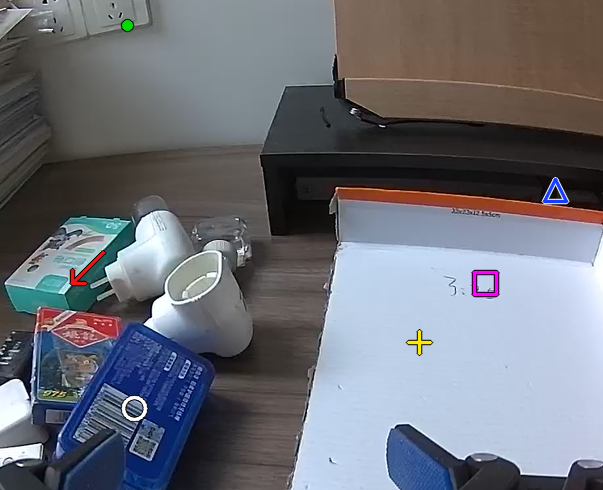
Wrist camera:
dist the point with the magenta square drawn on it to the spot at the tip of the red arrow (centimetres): 30.9
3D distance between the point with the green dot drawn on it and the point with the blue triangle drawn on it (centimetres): 51.4
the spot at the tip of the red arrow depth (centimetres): 33.6
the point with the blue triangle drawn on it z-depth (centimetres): 44.6
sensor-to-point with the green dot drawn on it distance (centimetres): 53.4
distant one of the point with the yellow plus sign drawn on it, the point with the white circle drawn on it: point with the yellow plus sign drawn on it
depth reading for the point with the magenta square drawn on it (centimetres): 35.2
